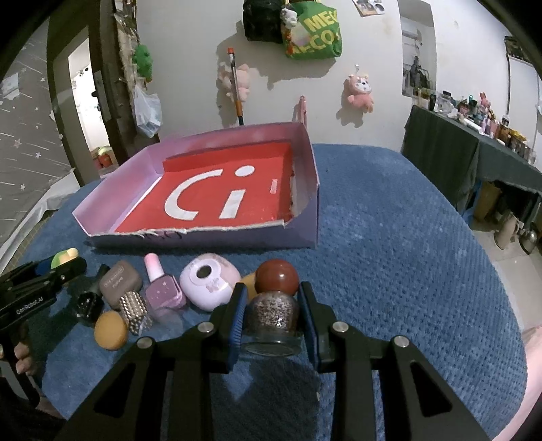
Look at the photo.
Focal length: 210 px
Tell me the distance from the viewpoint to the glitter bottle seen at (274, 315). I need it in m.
About 0.094 m.
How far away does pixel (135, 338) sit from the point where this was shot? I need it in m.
About 0.137 m.
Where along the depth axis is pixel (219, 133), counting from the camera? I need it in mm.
About 328 mm.
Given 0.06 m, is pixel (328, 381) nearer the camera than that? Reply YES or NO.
NO.
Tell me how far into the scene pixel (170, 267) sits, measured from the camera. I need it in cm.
About 19.5 cm.
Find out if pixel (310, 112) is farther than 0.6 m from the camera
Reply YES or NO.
YES.
